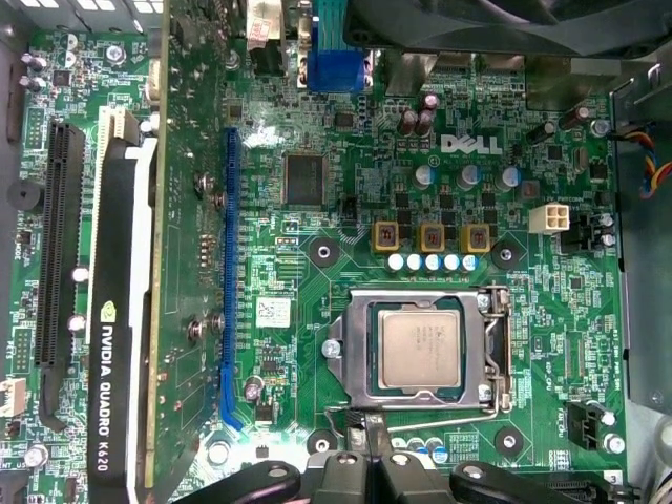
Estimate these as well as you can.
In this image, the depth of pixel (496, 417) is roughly 0.166 m.
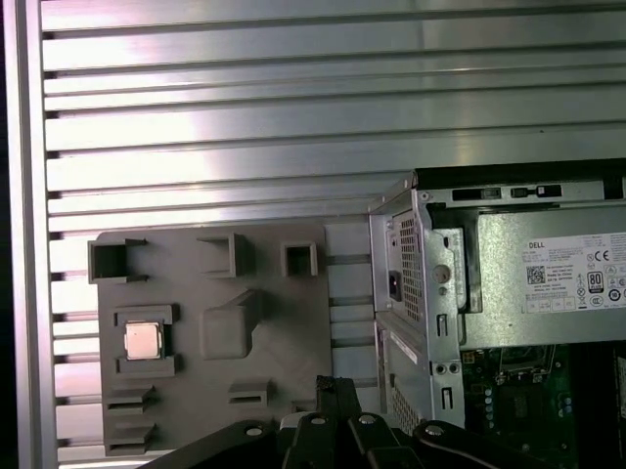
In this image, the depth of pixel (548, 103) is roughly 0.384 m.
